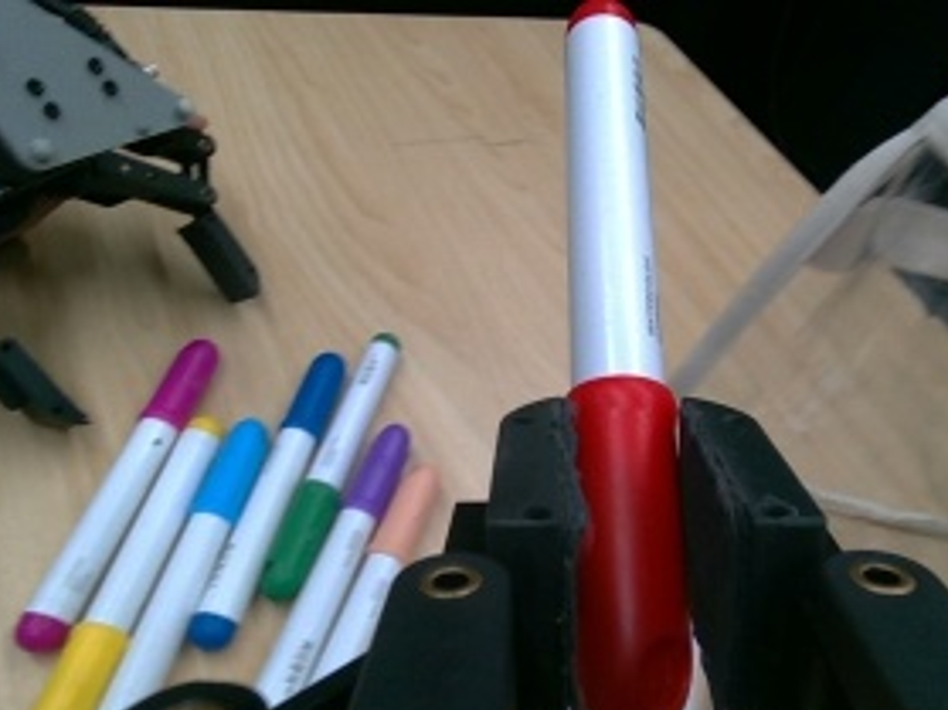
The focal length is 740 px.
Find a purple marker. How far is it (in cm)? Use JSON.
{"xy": [76, 572], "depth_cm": 24.2}
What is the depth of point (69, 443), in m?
0.284
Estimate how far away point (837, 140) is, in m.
1.628
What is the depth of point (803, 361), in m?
0.442
